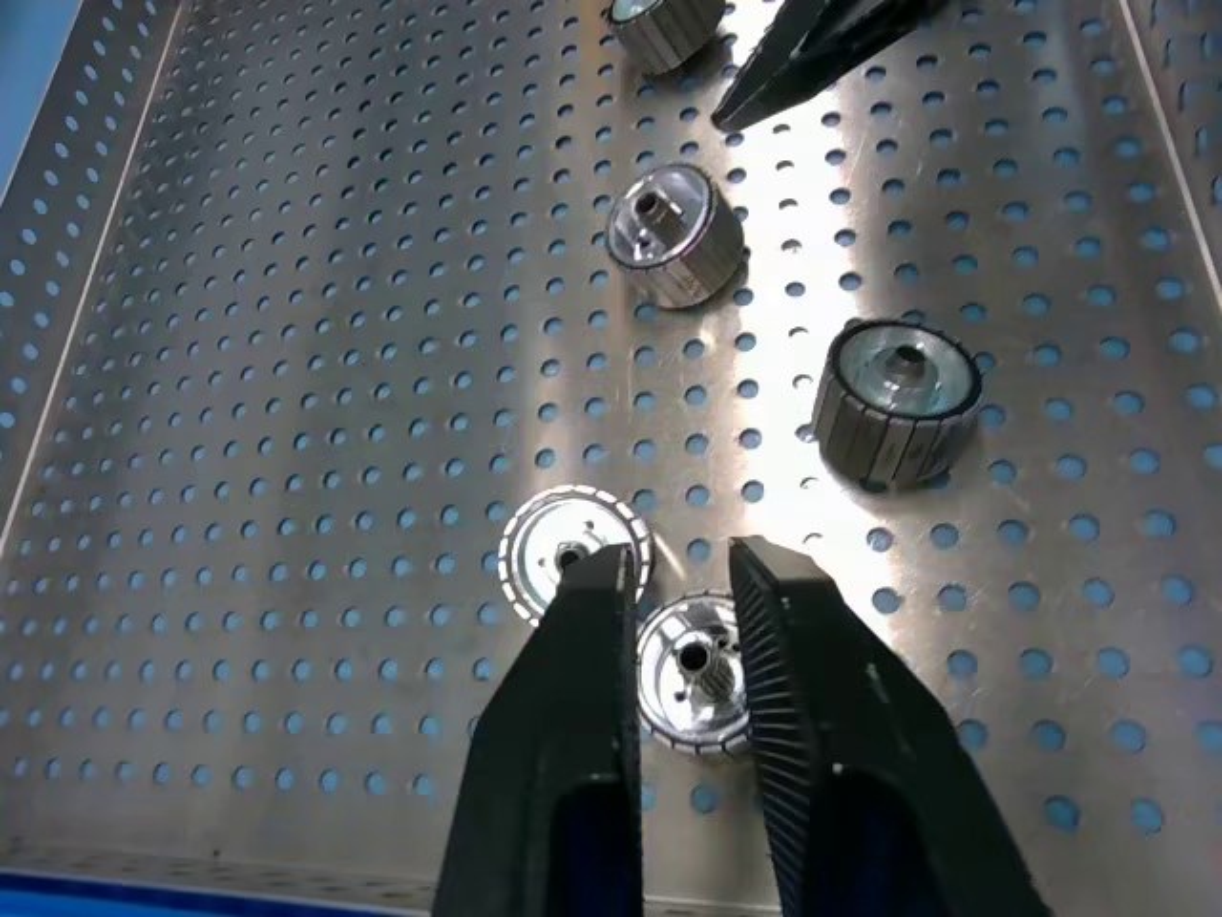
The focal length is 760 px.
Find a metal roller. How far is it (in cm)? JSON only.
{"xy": [898, 405], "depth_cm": 17.4}
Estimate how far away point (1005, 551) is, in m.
0.178
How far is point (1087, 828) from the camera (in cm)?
15.4
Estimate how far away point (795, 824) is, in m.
0.069
